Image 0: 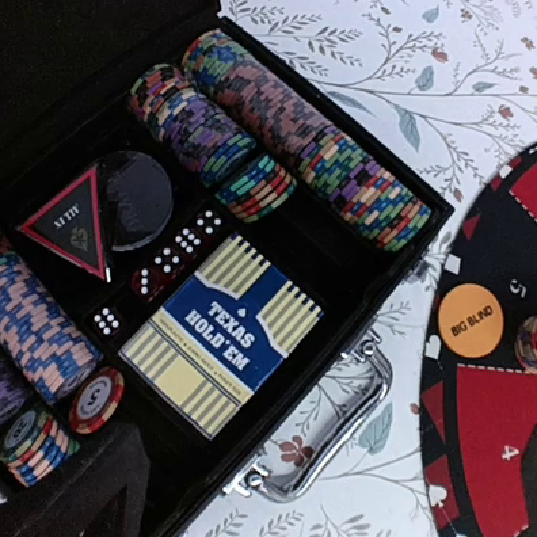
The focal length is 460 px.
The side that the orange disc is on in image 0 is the right.
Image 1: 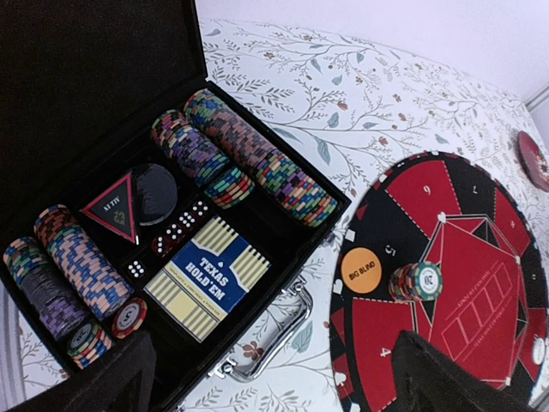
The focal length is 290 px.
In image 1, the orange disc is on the right.
